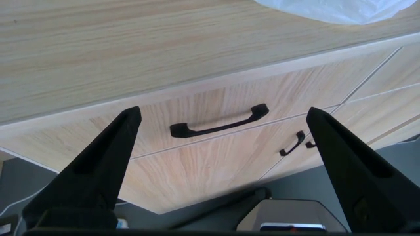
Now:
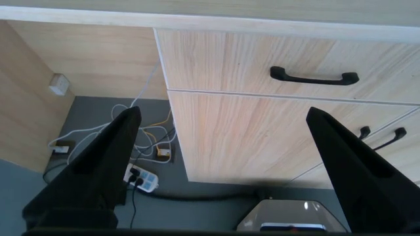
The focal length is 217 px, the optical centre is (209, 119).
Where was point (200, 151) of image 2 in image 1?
[150, 196]
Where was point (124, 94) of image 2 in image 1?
hidden
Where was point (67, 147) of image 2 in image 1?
[8, 226]
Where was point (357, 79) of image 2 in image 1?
[267, 109]
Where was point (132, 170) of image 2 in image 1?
hidden
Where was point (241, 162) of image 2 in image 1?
[200, 188]
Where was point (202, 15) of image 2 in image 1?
[42, 114]
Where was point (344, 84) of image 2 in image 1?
[255, 119]
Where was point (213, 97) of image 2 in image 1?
hidden
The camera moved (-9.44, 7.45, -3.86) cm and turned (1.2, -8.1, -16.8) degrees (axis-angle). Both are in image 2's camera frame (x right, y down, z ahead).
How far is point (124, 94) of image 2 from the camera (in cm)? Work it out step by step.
Match in image 1: hidden, so can't triangulate
Depth by eye ≈ 105.1 cm
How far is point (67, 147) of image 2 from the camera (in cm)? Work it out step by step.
Match in image 1: (8, 226)
Lens distortion: small
With the camera's turn undone = (8, 226) rotated by (-1.2, 8.1, 16.8) degrees = (38, 167)
Shift in x = 38 - 67 = -29 px
Pixels from centre = 38 - 209 = -171 px
Depth = (focal length · move right - pixels from centre · move ahead) / shift = (217 · (-9.44) - (-171) · (-3.86)) / (-29) = (-2048.48 - 660.06) / (-29) = -2708.54 / (-29) = 93.4 cm
